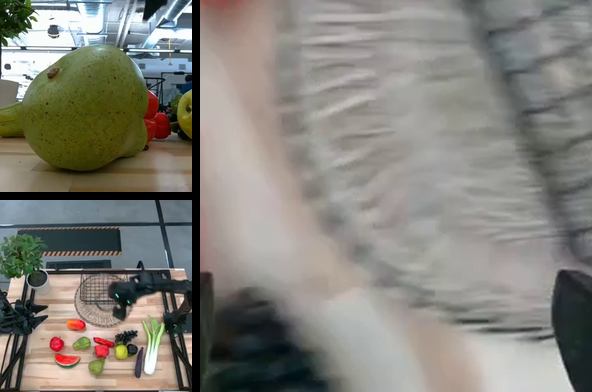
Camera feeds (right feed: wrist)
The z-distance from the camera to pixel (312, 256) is 14.6 in.
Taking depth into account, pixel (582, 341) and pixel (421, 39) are 11.7 in apart.
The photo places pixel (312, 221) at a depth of 14.6 in.
